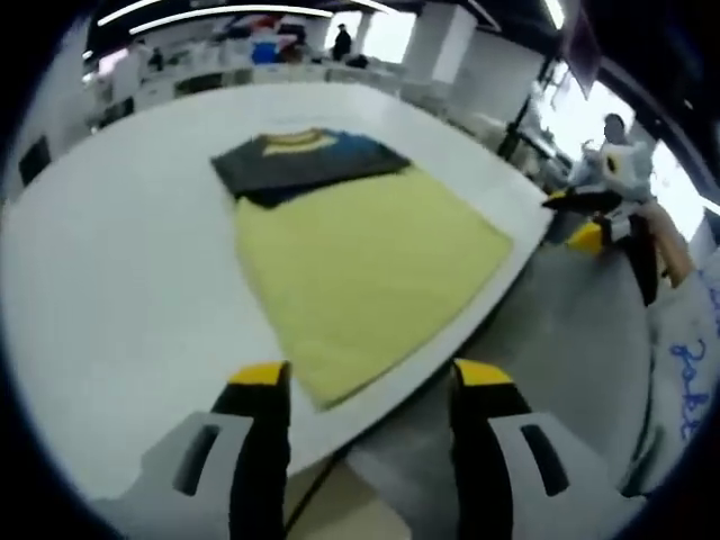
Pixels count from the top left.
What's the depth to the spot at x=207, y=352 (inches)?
5.9 in
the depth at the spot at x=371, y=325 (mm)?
204 mm
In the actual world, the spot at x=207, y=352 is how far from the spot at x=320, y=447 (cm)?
11.3 cm
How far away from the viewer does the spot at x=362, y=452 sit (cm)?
14.4 cm
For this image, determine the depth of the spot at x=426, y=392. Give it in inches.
7.7 in
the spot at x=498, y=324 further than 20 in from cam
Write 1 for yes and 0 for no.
0
